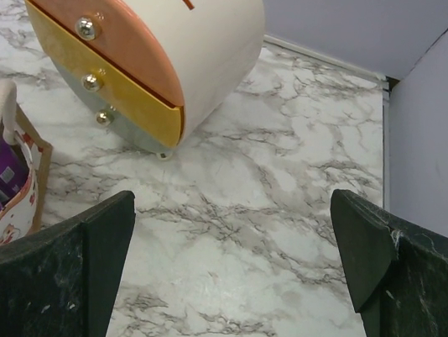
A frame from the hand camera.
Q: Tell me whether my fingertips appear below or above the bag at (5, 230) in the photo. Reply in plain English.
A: In the photo, the fingertips are above the bag at (5, 230).
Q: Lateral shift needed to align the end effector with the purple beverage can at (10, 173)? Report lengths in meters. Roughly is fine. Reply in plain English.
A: Laterally, the purple beverage can at (10, 173) lies away from the gripper tips by 0.25m to the left.
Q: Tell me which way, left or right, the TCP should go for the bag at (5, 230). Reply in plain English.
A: To bring the tool in line with the bag at (5, 230), nudge it left.
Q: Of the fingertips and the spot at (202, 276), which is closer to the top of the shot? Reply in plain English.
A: The fingertips are nearer the top of the shot than the spot at (202, 276).
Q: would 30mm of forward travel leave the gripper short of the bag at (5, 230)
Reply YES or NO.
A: YES
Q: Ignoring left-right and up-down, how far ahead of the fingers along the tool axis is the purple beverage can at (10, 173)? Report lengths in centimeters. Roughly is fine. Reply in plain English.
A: The approach depth from the fingertips to the purple beverage can at (10, 173) is about 13cm.
